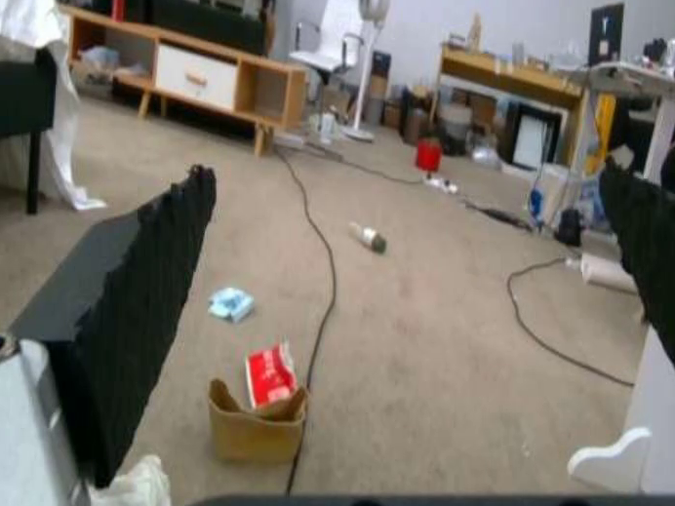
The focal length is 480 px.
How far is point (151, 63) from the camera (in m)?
2.64
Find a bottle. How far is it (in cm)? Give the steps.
Location: (367, 236)
Edges: (350, 223), (384, 249)
Size in the image = sqrt((384 - 350)^2 + (249 - 223)^2) = 43 px
Physical size: about 16.2 cm
Depth = focal length * physical size / size in the image = 480 * 16.2 / 43 = 180.8 cm
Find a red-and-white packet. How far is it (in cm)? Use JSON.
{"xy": [269, 368], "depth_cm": 92.0}
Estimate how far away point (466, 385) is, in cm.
110.2
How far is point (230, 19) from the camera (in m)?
2.70
